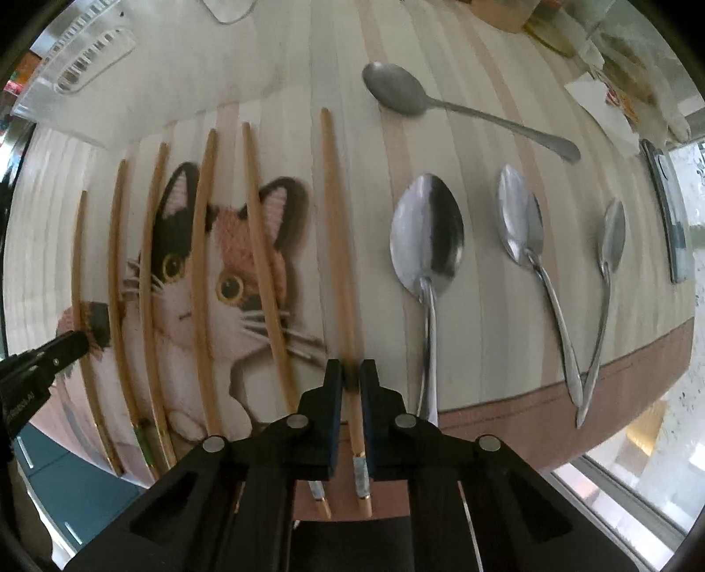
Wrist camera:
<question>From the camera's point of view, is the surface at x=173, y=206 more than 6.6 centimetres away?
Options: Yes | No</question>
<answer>Yes</answer>
